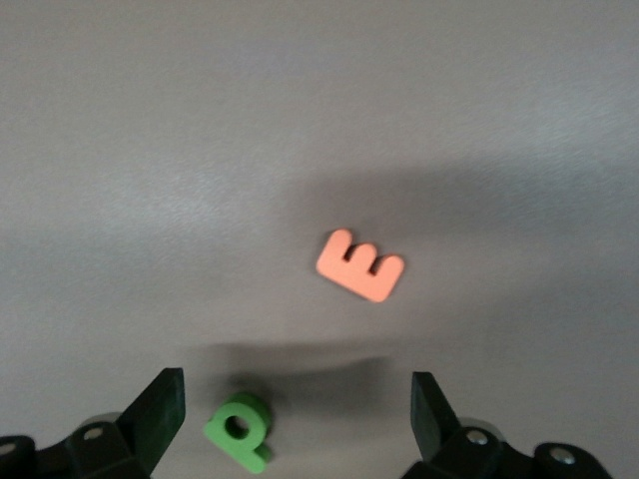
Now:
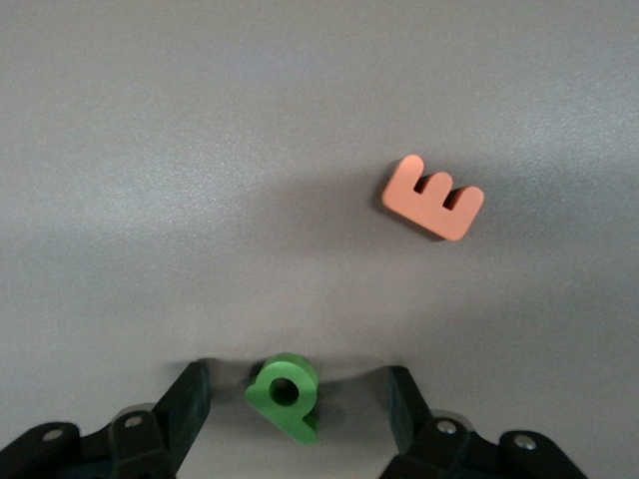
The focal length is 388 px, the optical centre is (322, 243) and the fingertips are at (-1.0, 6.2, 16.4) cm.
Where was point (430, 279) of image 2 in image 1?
[361, 330]
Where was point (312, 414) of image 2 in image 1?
[262, 446]
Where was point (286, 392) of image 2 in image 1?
[239, 427]
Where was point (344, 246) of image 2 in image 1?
[290, 297]
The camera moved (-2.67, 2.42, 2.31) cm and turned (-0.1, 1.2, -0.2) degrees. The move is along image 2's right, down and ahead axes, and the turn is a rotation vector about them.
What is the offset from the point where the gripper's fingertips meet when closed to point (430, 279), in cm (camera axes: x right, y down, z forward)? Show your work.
Same point in image 1: (361, 330)
Lens distortion: small
Without the rotation = (361, 330) rotated by (0.1, -1.2, 0.2) degrees = (352, 329)
Parallax in x = 352 - 430 = -78 px
Pixels from centre = 352 - 322 = 30 px
Depth = (focal length * move right - pixels from centre * move ahead) / parallax = (388 * (-2.67) - 30 * 2.31) / (-78) = (-1035.96 - 69.3) / (-78) = -1105.26 / (-78) = 14.2 cm
Right of the camera = (x - centre x) * depth / focal length = (430 - 322) * 14.2 / 388 = 4.0 cm
Down from the camera = (y - centre y) * depth / focal length = (279 - 243) * 14.2 / 388 = 1.3 cm
Offset = (right, down, depth) - fingertips = (4.0, 1.3, 14.2) - (-1.0, 6.2, 16.4) = (5.0, -4.9, -2.2) cm
Between the fingers? no
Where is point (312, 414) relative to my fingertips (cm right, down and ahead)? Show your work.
Same point in image 1: (262, 446)
Lens distortion: small
Without the rotation = (262, 446) rotated by (0.1, -1.2, 0.2) degrees = (253, 446)
Parallax in x = 253 - 312 = -59 px
Pixels from centre = 253 - 322 = -69 px
Depth = (focal length * move right - pixels from centre * move ahead) / parallax = (388 * (-2.67) - (-69) * 2.31) / (-59) = (-1035.96 - (-159.39)) / (-59) = -876.57 / (-59) = 14.9 cm
Right of the camera = (x - centre x) * depth / focal length = (312 - 322) * 14.9 / 388 = -0.4 cm
Down from the camera = (y - centre y) * depth / focal length = (414 - 243) * 14.9 / 388 = 6.6 cm
Offset = (right, down, depth) - fingertips = (-0.4, 6.6, 14.9) - (-1.0, 6.2, 16.4) = (0.6, 0.4, -1.5) cm
Between the fingers? yes
